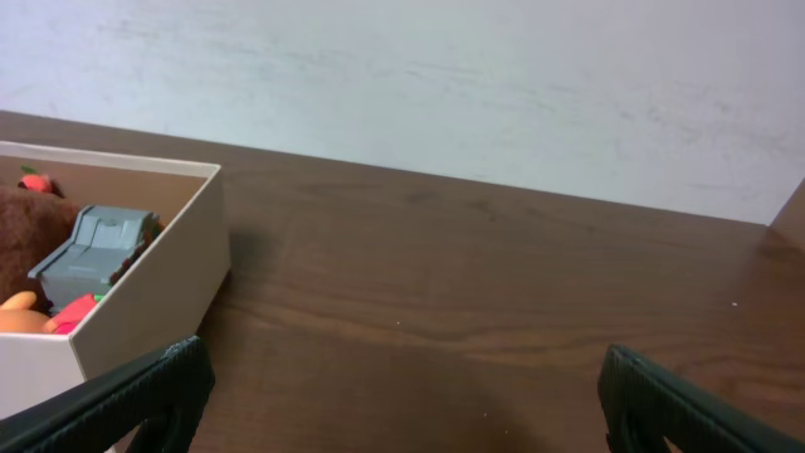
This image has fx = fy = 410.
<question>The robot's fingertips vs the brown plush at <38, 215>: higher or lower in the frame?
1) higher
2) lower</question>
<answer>2</answer>
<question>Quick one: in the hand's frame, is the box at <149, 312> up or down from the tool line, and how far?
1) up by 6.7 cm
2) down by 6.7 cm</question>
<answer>2</answer>
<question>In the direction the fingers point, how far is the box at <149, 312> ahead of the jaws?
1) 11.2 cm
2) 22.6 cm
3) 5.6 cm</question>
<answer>1</answer>
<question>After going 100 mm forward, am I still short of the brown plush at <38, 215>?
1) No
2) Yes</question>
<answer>2</answer>
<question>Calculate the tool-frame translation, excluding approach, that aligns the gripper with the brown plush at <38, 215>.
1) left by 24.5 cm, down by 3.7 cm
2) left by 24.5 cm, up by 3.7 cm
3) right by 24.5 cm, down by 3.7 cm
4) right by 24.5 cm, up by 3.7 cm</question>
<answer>1</answer>
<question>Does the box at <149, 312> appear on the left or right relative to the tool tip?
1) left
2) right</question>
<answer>1</answer>
